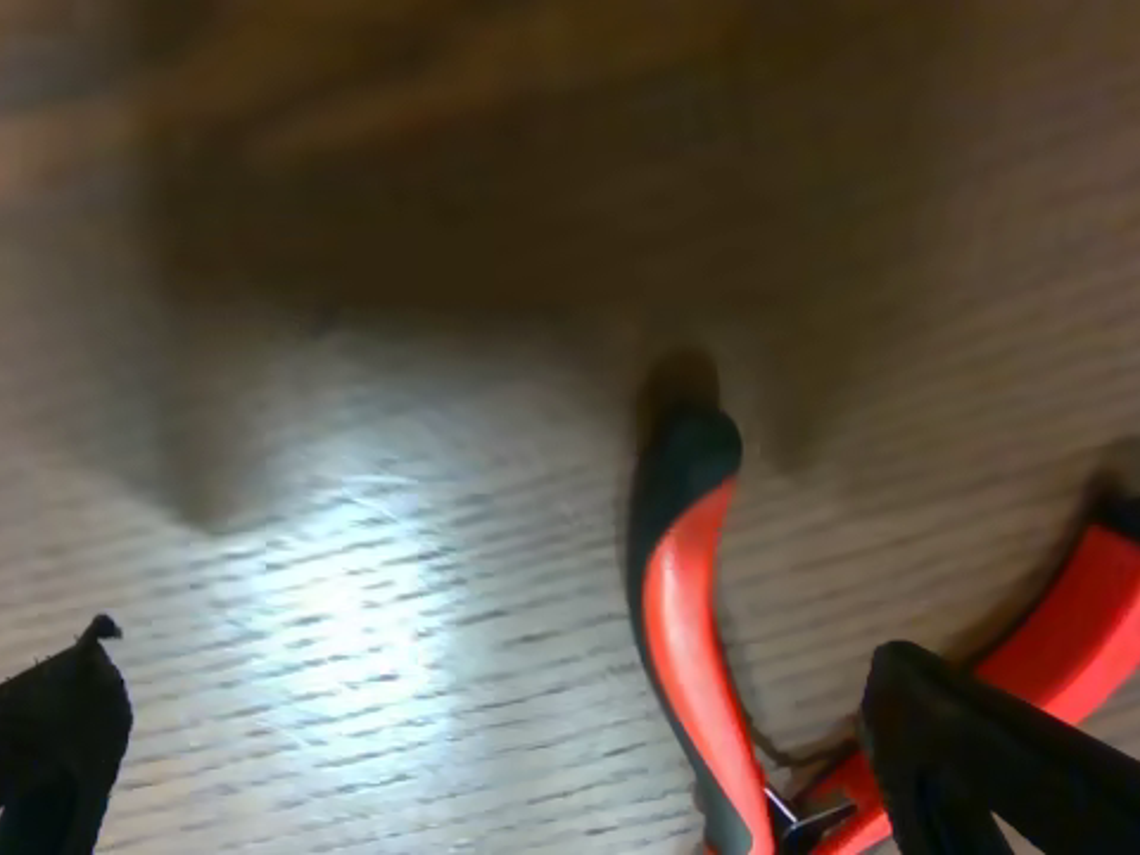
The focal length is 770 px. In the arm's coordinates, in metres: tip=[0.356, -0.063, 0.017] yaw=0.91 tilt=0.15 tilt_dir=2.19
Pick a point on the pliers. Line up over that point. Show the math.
Pliers: at (1077, 644)
Going straight down, the gripper lands at: (479, 593)
Offset right in the image ≈ 0.093 m
Offset up in the image ≈ -0.006 m
Image right, in the arm's axes = (cos(yaw), sin(yaw)) = (cos(0.91), sin(0.91)) = (0.614, 0.790)
Image up, in the arm's axes = (-sin(yaw), cos(yaw)) = (-0.790, 0.614)
Move = offset right × image right + offset up × image up = 0.093 × (0.614, 0.790) + (-0.006) × (-0.790, 0.614) = (0.062, 0.070) m
Goal = tip + move = (0.356, -0.063) + (0.062, 0.070) = (0.418, 0.007) m
Length of the move = √(0.062² + 0.070²) = 0.094 m
Lined up before the move (within 0.02 m)? 0.094 ≥ 0.02, so no
